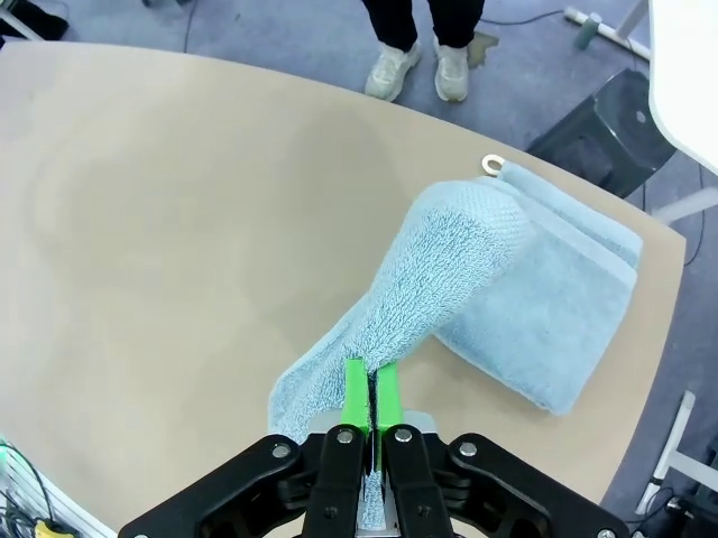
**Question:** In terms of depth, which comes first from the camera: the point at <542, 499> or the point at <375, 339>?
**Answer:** The point at <542, 499>

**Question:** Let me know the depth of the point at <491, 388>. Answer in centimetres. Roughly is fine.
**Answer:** 36 centimetres

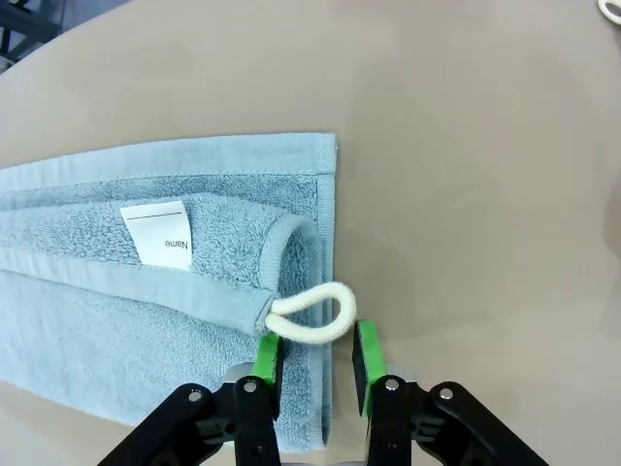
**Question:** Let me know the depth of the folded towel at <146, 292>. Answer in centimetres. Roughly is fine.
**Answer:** 16 centimetres

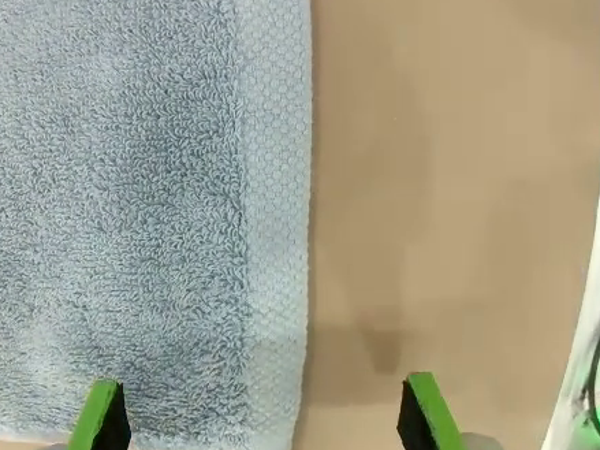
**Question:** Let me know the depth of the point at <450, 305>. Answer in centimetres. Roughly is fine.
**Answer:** 15 centimetres

